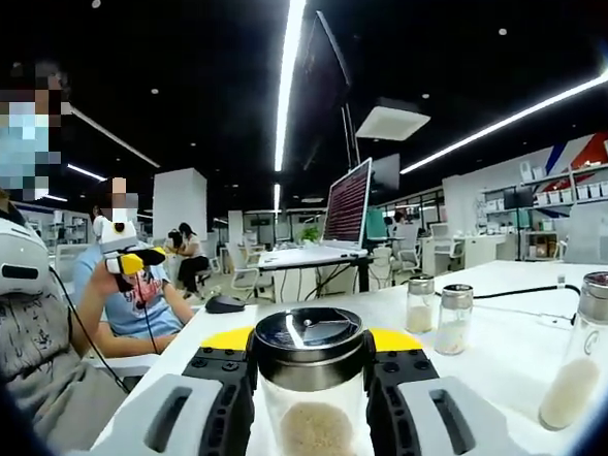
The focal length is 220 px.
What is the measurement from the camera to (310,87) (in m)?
0.654

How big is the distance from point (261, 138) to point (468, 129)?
3.811 metres

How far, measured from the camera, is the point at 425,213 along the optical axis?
4769 millimetres

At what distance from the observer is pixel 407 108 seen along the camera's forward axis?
243.5 cm

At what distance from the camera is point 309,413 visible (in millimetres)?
74

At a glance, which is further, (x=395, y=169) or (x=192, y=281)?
(x=192, y=281)

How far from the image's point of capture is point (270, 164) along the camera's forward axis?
15.594 feet

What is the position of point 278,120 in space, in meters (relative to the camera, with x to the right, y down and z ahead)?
(-0.373, -1.522, 2.794)

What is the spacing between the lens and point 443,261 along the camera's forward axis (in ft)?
10.133

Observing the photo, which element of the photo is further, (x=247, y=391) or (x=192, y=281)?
(x=192, y=281)

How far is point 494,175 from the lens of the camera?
333.0 centimetres

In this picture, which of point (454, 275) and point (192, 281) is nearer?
point (454, 275)

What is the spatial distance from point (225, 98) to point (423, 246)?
397.5 cm

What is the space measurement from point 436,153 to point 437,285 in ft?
13.513

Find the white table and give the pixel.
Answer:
(500, 347)

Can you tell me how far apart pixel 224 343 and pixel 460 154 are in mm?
5313

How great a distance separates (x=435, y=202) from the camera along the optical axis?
180.71 inches

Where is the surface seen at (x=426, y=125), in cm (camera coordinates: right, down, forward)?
(207.9, -177.6, 299.3)
